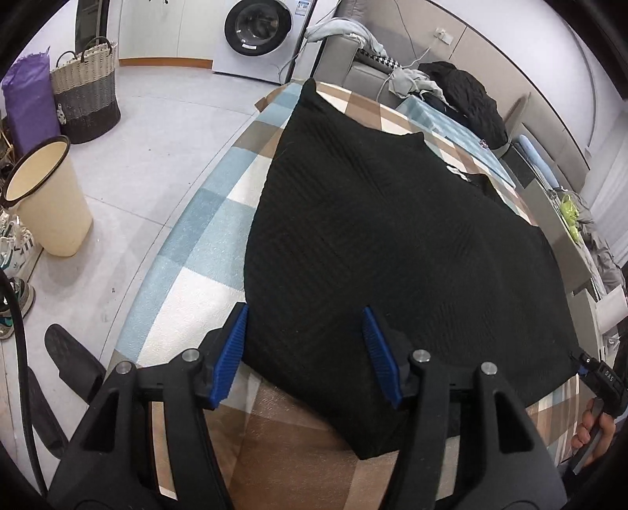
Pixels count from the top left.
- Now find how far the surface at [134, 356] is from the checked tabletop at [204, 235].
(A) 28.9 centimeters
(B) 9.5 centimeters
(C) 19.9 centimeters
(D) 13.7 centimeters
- B
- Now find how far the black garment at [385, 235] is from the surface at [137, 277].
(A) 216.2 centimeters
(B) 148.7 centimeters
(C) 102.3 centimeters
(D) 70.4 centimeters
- D
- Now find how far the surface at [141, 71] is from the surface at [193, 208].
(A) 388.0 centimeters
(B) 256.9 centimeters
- B
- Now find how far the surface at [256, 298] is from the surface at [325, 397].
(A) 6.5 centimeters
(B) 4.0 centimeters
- A
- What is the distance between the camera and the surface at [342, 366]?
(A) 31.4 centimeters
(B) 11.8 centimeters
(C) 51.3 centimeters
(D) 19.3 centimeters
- B
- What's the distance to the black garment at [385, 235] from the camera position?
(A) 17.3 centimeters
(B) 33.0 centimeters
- A
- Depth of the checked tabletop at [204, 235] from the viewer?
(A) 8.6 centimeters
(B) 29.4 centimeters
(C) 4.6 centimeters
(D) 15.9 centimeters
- D
